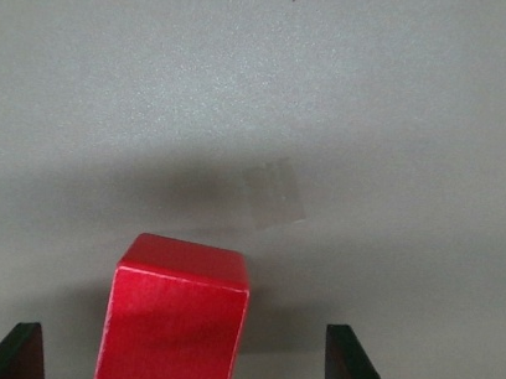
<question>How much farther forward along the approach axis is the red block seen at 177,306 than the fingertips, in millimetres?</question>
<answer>7</answer>
